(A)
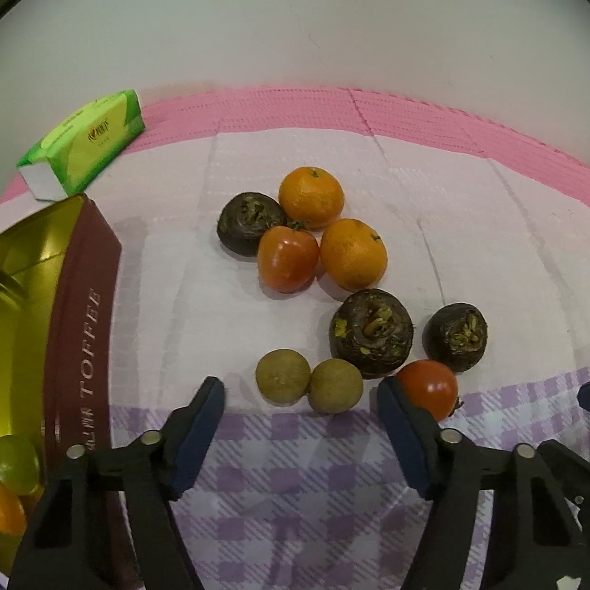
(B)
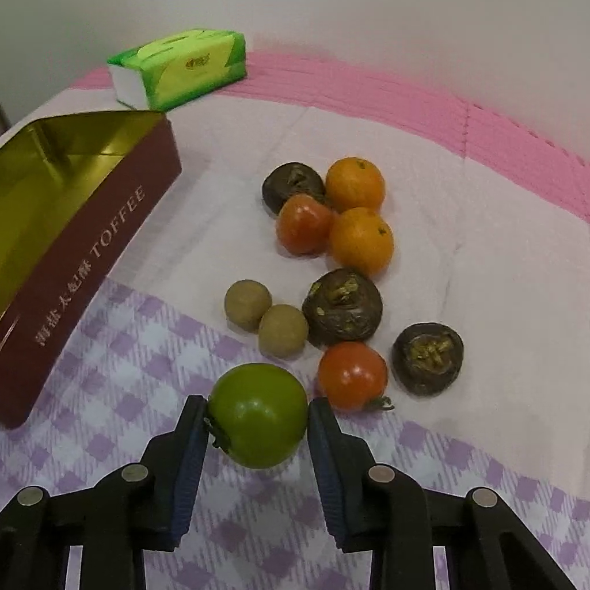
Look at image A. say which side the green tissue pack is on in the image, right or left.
Left.
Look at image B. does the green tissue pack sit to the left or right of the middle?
Left.
